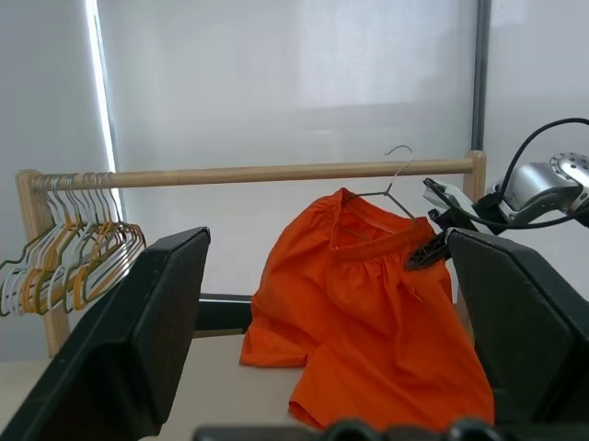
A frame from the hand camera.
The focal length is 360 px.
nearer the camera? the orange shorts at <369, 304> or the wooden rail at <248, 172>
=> orange shorts
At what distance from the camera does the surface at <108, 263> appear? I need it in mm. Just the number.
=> 654
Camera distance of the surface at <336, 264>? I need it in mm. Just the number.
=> 578
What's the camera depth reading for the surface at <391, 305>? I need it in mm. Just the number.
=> 528
